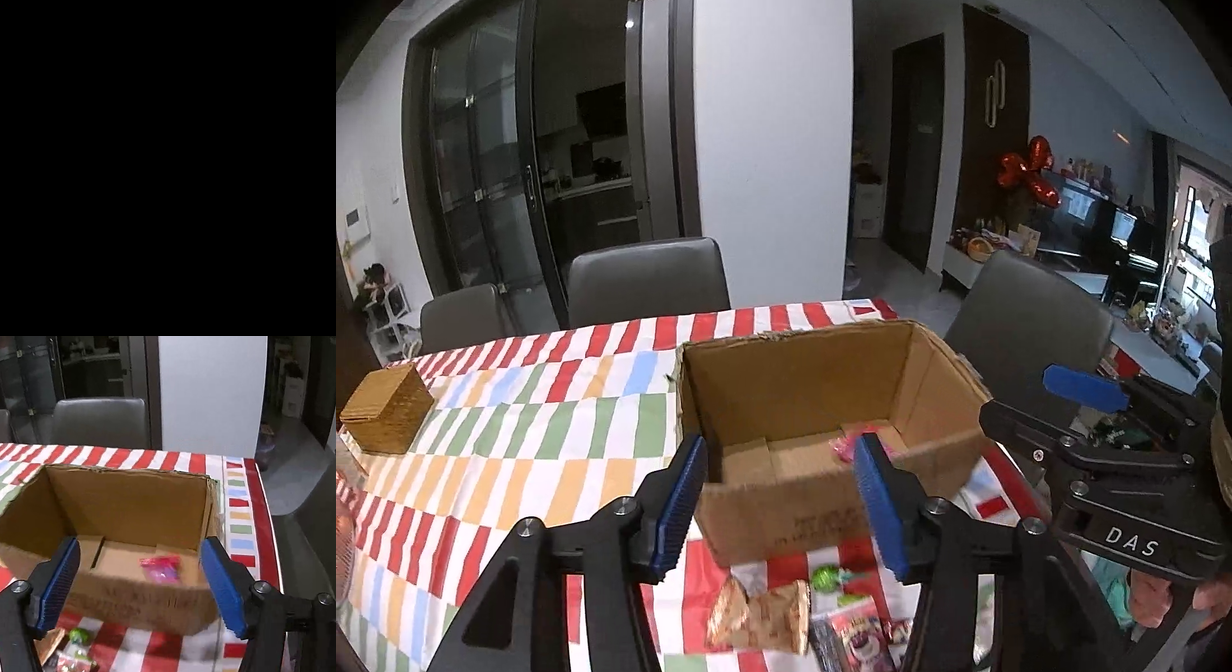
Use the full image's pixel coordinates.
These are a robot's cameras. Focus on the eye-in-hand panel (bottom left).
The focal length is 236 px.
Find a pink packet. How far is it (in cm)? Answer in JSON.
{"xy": [161, 567], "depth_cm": 33.3}
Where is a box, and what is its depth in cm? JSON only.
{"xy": [122, 496], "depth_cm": 31.7}
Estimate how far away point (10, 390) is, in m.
1.711
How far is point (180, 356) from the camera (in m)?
1.161
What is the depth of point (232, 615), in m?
0.074
